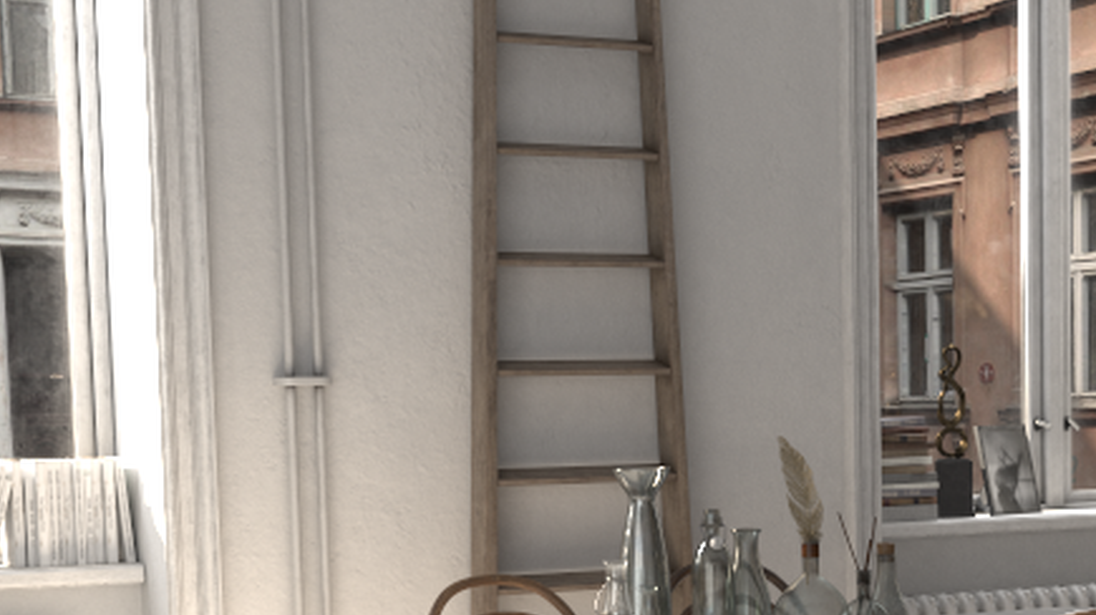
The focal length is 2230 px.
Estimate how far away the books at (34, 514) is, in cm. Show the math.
Edges: (36, 461), (30, 567)
Physical span ≈ 24.6 cm
Span in pixels = √((36 - 30)² + (567 - 461)²) = 106 px
Depth = focal length × physical span / span in pixels = 2230 × 24.6 / 106 = 517.5 cm
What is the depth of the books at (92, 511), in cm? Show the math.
Edges: (90, 459), (96, 564)
Physical span ≈ 24.8 cm
Span in pixels = √((96 - 90)² + (564 - 459)²) = 105 px
Depth = focal length × physical span / span in pixels = 2230 × 24.8 / 105 = 526.7 cm
